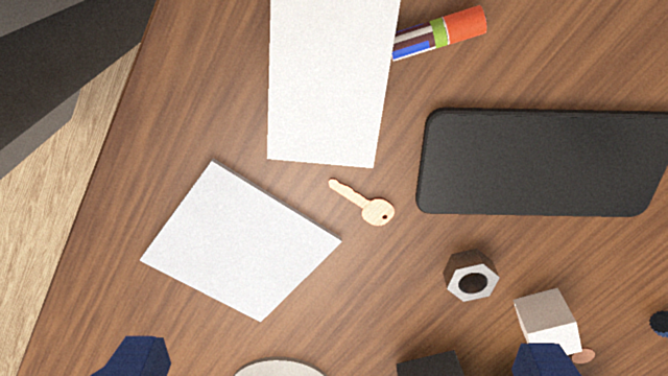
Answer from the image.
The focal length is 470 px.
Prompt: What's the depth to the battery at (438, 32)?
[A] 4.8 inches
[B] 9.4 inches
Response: B

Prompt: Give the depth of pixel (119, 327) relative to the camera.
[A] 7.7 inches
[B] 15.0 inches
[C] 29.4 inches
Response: B

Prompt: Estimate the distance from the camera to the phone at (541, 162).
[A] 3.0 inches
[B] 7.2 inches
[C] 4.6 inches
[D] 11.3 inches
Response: D

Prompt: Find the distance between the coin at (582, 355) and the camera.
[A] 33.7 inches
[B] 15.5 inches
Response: B

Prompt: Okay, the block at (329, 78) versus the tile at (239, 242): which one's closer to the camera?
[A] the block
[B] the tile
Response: A

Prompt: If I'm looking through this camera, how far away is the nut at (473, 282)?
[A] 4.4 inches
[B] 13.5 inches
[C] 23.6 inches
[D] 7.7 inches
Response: B

